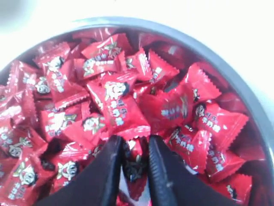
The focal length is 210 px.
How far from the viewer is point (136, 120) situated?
0.108 metres

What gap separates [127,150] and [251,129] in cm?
8.8

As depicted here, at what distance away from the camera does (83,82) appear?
163 millimetres

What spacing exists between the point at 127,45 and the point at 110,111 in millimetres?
75

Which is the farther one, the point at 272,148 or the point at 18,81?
the point at 18,81

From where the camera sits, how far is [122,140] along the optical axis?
10.3cm

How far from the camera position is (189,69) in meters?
0.156

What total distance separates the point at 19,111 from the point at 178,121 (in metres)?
0.115

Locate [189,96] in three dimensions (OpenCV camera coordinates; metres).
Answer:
(0.039, 0.002, 0.153)

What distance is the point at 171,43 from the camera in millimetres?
156

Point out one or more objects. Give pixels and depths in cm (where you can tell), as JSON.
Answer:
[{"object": "single candy", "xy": [134, 167]}, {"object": "packed candies", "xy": [115, 103], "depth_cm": 11.2}]

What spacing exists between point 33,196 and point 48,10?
0.172m

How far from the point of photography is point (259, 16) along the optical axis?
7.31 inches

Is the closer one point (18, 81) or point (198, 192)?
point (198, 192)

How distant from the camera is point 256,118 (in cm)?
13.2

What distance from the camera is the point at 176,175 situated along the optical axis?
0.225 ft

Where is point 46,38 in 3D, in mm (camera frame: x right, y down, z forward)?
(-71, -43, 166)
